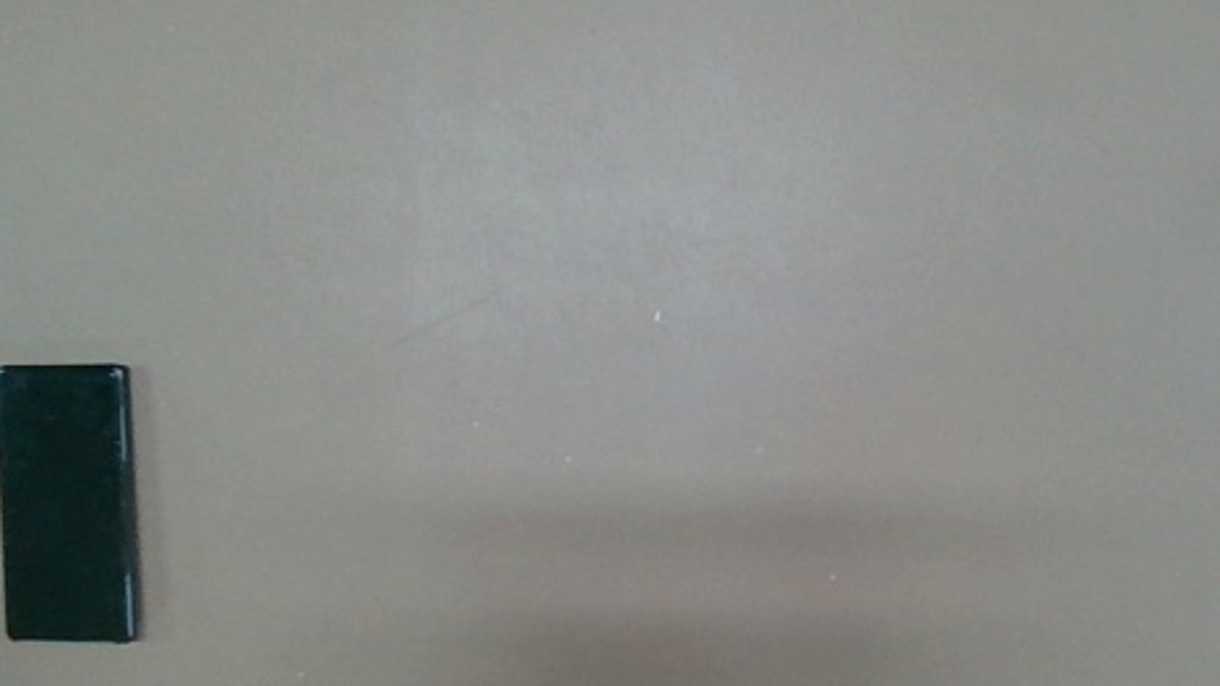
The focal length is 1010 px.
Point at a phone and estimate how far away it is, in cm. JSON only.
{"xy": [63, 413], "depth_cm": 56.0}
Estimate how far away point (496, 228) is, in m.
0.55
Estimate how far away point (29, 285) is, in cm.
55.7
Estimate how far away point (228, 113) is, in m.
0.55
